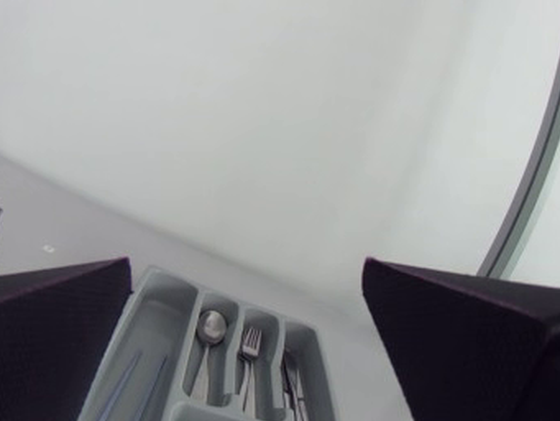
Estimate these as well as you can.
Operator: Tell me which of point (179,111) and point (468,237) sits nearer to the lens. Tell me briefly.
Robot: Comparing point (179,111) and point (468,237), the smaller distance from the camera belongs to point (179,111).
Operator: Tell me which of point (181,295) and point (299,56) sits nearer to the lens. Tell me briefly.
Robot: Comparing point (181,295) and point (299,56), the smaller distance from the camera belongs to point (181,295).
Operator: does point (235,102) exceed 200 centimetres in distance from the camera
Robot: no
Operator: Let me know the depth of point (186,89). Tell me briefly.
Robot: The z-distance from the camera to point (186,89) is 74.5 centimetres.
Operator: What depth does the camera see point (194,142) at? Tell me briefly.
Robot: From the lens, point (194,142) is about 77.8 centimetres away.
